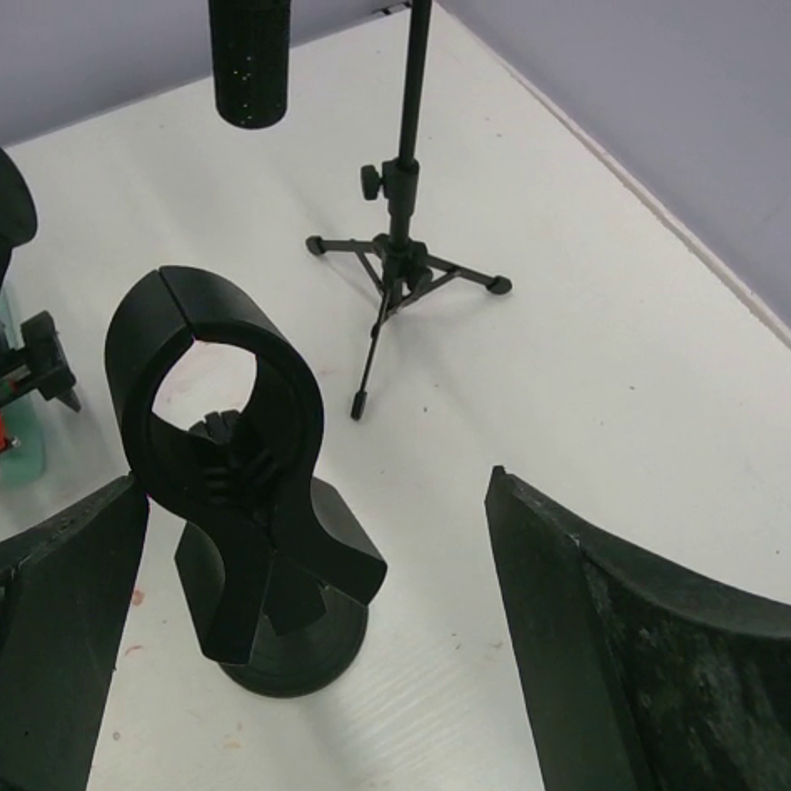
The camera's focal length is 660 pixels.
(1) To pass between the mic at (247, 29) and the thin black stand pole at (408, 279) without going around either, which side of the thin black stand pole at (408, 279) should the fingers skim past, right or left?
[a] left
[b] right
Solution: a
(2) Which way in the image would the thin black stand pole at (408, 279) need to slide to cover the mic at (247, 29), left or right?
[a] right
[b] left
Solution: b
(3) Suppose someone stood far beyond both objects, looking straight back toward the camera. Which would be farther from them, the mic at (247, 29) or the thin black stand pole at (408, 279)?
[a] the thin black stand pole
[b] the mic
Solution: b
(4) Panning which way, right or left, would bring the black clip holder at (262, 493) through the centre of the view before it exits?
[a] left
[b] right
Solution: a
